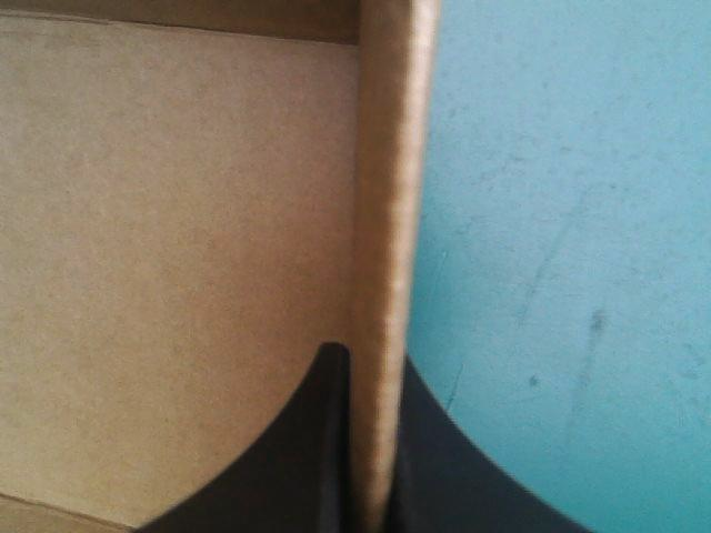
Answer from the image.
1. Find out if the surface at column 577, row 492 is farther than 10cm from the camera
yes
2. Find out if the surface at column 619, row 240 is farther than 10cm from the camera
yes
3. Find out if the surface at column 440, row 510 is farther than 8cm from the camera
no
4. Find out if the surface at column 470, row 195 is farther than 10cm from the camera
yes
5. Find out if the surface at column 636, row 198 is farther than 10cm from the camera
yes
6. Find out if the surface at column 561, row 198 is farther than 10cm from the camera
yes
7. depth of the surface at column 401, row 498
6.7cm
